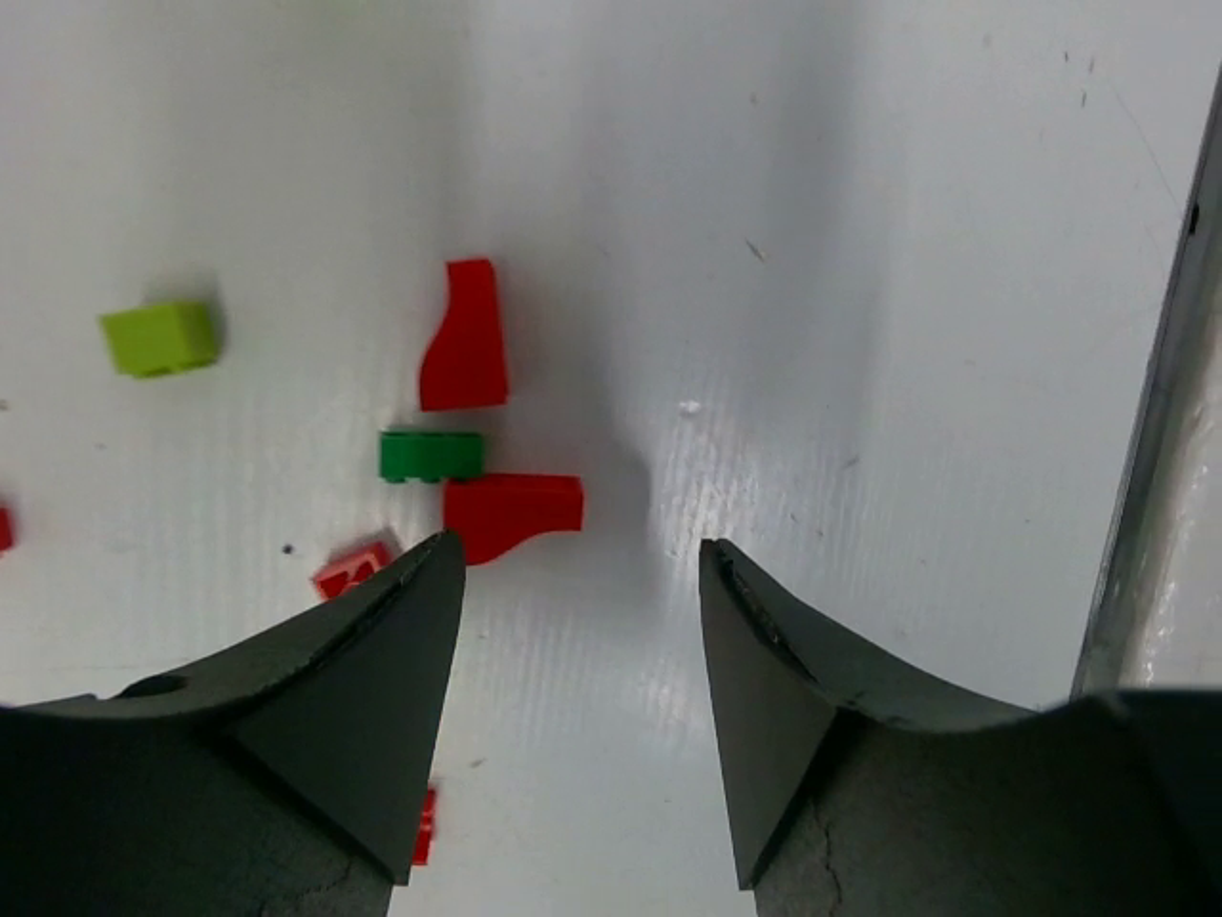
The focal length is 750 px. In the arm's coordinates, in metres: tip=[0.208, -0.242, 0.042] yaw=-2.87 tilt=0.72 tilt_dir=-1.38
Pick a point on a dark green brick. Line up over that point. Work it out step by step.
Dark green brick: pixel (430, 453)
Where the gripper would land: (575, 514)
Error right in the image ≈ -0.034 m
Error up in the image ≈ 0.015 m
Image right, in the arm's axes = (cos(yaw), sin(yaw)) = (cos(-2.87), sin(-2.87)) = (-0.963, -0.268)
Image up, in the arm's axes = (-sin(yaw), cos(yaw)) = (0.268, -0.963)
Move = error right · image right + error up · image up = -0.034 · (-0.963, -0.268) + 0.015 · (0.268, -0.963) = (0.037, -0.005) m
Target = tip + move = (0.208, -0.242) + (0.037, -0.005) = (0.245, -0.247) m
Distance to move = √(0.037² + (-0.005)²) = 0.037 m
Lined up before moving (within 0.02 m)? 0.037 ≥ 0.02, so no
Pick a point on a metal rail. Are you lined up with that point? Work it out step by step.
Metal rail: pixel (1148, 478)
Where the gripper would land: (575, 514)
Error right in the image ≈ 0.154 m
Error up in the image ≈ 0.006 m
Image right, in the arm's axes = (cos(yaw), sin(yaw)) = (cos(-2.87), sin(-2.87)) = (-0.963, -0.268)
Image up, in the arm's axes = (-sin(yaw), cos(yaw)) = (0.268, -0.963)
Move = error right · image right + error up · image up = 0.154 · (-0.963, -0.268) + 0.006 · (0.268, -0.963) = (-0.147, -0.047) m
Target = tip + move = (0.208, -0.242) + (-0.147, -0.047) = (0.061, -0.289) m
Distance to move = √((-0.147)² + (-0.047)²) = 0.154 m
Lined up (within 0.02 m)? 0.154 ≥ 0.02, so no
